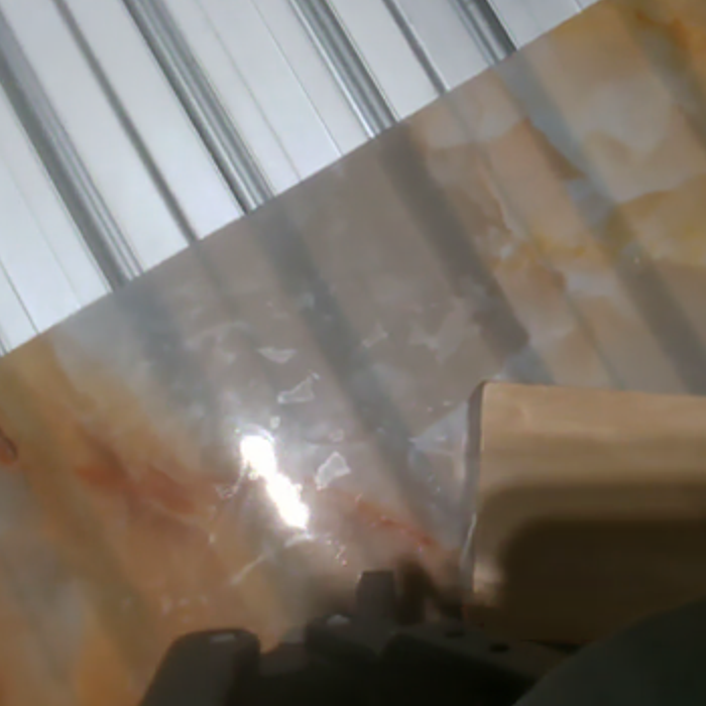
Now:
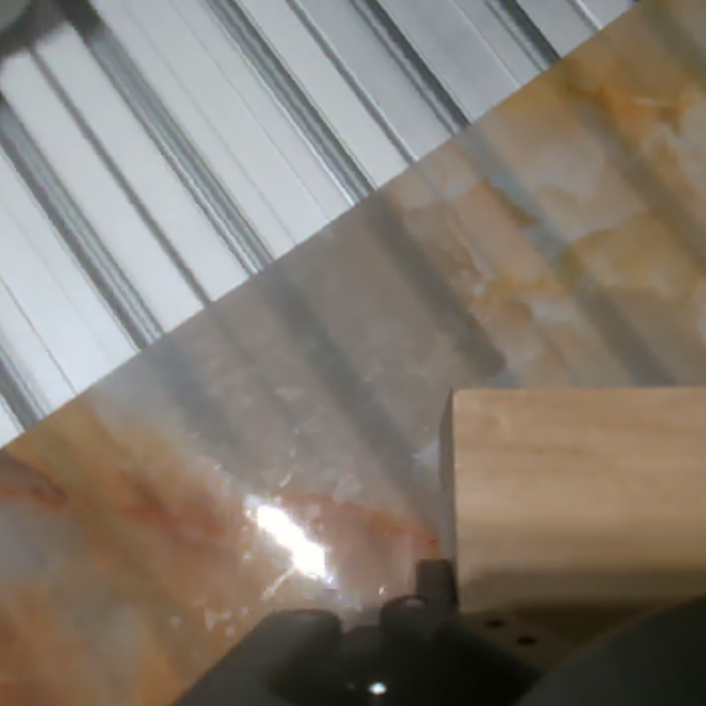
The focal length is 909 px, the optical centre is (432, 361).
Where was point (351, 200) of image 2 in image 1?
[371, 132]
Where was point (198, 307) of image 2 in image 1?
[182, 245]
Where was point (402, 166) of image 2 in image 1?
[431, 96]
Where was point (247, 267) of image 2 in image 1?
[242, 202]
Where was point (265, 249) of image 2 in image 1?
[264, 182]
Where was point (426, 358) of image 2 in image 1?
[437, 326]
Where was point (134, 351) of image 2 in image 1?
[105, 290]
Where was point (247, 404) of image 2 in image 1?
[228, 362]
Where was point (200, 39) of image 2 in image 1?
out of view
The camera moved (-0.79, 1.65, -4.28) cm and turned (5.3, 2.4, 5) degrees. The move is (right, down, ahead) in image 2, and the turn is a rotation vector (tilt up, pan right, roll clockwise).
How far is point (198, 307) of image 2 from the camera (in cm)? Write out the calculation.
In image 1: (182, 245)
Lens distortion: small
Without the rotation = (182, 245) rotated by (-5.3, -2.4, -5) degrees = (137, 353)
Disparity in x = 137 - 198 = -61 px
Pixels from centre = 137 - 432 = -295 px
Depth = (focal length * move right - pixels from centre * move ahead) / disparity = (909 * (-0.79) - (-295) * (-4.28)) / (-61) = (-718.11 - 1262.6) / (-61) = -1980.71 / (-61) = 32.5 cm
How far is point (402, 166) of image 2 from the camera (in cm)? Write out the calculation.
In image 1: (431, 96)
Lens distortion: small
Without the rotation = (431, 96) rotated by (-5.3, -2.4, -5) degrees = (374, 187)
Disparity in x = 374 - 402 = -28 px
Pixels from centre = 374 - 432 = -58 px
Depth = (focal length * move right - pixels from centre * move ahead) / disparity = (909 * (-0.79) - (-58) * (-4.28)) / (-28) = (-718.11 - 248.24) / (-28) = -966.35 / (-28) = 34.5 cm
